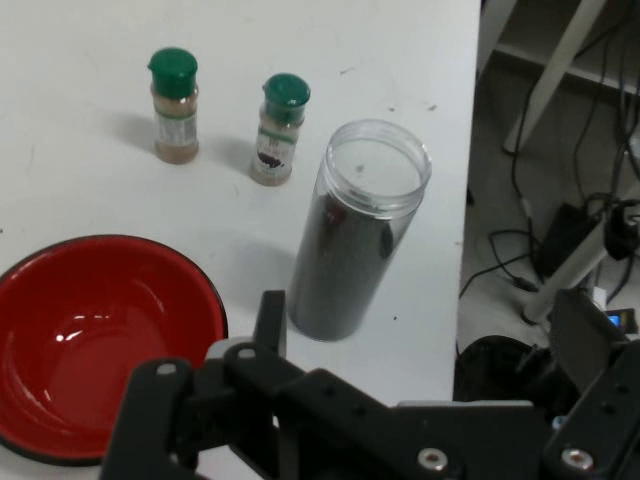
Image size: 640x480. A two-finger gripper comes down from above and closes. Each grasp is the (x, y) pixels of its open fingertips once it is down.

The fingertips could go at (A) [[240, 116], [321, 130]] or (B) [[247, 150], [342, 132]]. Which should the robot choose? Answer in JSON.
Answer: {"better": "A", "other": "slips"}

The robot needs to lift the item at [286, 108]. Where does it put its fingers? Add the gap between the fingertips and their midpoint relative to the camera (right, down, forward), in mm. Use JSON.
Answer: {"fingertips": [[246, 109], [317, 122]], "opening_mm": 60, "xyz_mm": [-32, -103, 503]}

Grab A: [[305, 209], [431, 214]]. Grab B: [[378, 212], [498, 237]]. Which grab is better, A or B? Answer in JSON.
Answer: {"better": "A", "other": "finger_hits_object"}

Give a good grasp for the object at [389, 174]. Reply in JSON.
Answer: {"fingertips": [[303, 168], [432, 215]]}

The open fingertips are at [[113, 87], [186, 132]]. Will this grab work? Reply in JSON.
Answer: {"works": false, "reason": "slips"}

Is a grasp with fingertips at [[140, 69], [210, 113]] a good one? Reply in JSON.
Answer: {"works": true}

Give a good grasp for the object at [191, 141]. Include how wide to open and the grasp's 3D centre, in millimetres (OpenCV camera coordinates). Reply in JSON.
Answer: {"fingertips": [[135, 89], [210, 92]], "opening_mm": 59, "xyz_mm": [-121, -122, 500]}

